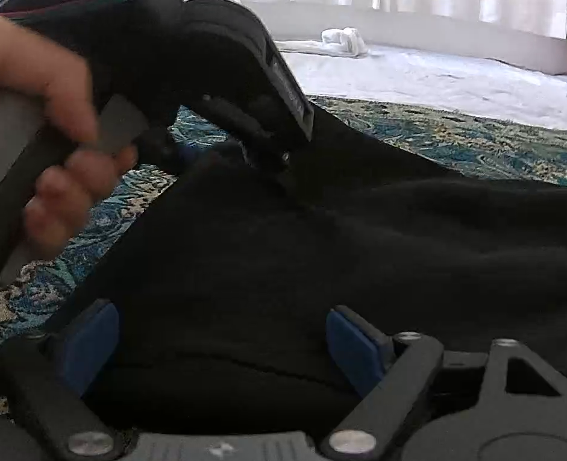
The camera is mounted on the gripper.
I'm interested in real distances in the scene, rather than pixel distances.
The spot at 379,196 lies at a distance from the spot at 419,34 of about 59.6 inches.
The spot at 507,299 lies at a distance from the spot at 371,425 of about 4.9 inches.
The spot at 292,8 lies at a distance from the spot at 278,157 of about 59.1 inches.
The depth gap between the spot at 507,299 and the farther spot at 379,196 is 3.3 inches.
The front-to-back separation from the spot at 140,49 back to the spot at 292,8 is 53.9 inches.
